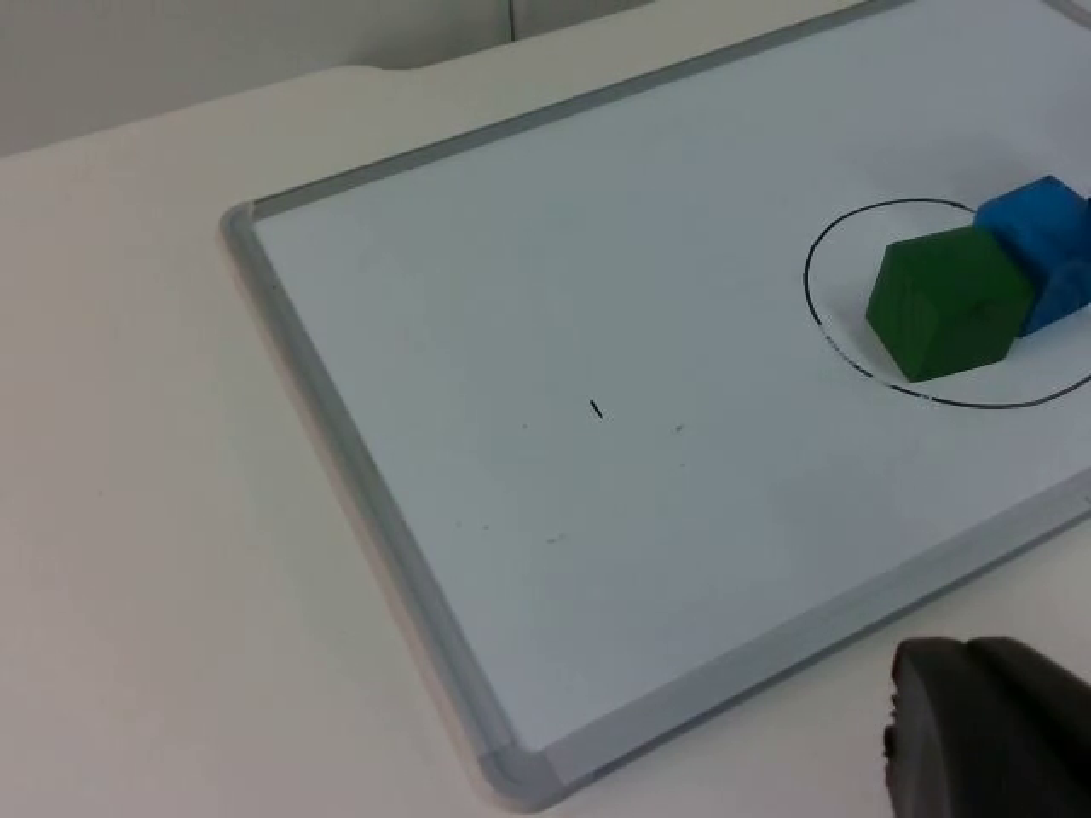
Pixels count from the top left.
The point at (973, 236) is 55 mm above the tabletop.
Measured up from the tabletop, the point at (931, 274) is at 54 mm.
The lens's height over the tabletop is 382 mm.
